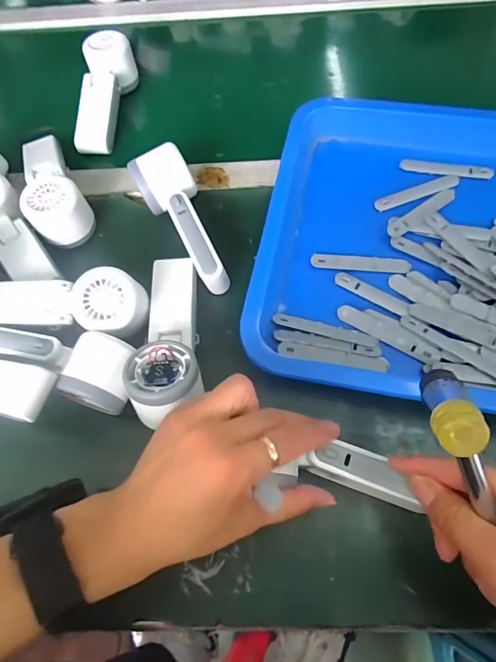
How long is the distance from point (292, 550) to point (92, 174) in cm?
43.7

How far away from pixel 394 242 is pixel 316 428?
0.226 meters

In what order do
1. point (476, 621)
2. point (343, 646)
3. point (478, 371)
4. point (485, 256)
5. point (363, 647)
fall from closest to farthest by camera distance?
point (476, 621) → point (478, 371) → point (485, 256) → point (343, 646) → point (363, 647)

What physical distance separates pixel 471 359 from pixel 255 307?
18.7 cm

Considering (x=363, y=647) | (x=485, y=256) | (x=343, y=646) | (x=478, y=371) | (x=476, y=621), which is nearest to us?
(x=476, y=621)

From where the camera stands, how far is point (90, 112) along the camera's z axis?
19.48 inches

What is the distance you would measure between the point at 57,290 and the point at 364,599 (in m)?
0.343

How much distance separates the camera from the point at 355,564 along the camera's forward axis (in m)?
0.298

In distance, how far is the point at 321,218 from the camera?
42.8cm

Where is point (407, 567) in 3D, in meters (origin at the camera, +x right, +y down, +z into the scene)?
(0.115, 0.170, 0.291)

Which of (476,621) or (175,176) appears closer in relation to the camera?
(476,621)

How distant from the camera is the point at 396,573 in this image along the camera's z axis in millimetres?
291

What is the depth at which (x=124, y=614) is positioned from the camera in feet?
0.951

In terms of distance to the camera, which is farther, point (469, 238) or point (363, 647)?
point (363, 647)

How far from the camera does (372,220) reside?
1.384 feet

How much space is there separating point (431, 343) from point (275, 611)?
244 millimetres

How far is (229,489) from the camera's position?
229mm

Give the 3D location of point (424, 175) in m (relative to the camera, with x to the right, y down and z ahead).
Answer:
(0.191, -0.169, 0.439)

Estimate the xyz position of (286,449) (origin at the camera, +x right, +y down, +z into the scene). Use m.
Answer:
(0.023, 0.073, 0.248)

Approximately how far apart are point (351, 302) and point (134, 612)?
30.5 cm

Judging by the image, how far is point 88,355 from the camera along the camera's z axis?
0.328 m

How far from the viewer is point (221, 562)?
303mm

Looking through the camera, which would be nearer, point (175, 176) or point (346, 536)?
point (346, 536)
